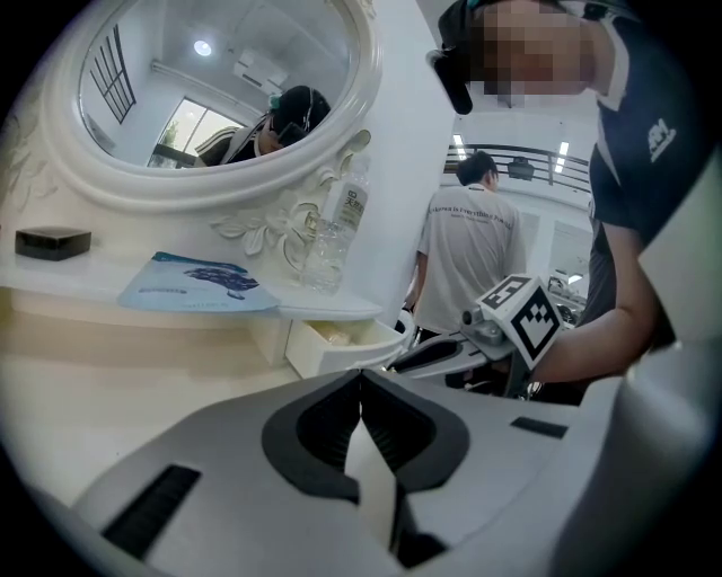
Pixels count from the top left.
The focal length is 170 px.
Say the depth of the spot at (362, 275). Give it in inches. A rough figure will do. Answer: 20 inches
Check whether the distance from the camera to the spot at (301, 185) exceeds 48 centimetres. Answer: no
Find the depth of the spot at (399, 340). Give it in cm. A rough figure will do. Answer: 22 centimetres
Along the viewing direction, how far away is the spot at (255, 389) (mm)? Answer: 146 millimetres
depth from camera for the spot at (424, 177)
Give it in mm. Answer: 596 millimetres
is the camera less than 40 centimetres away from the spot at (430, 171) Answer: no
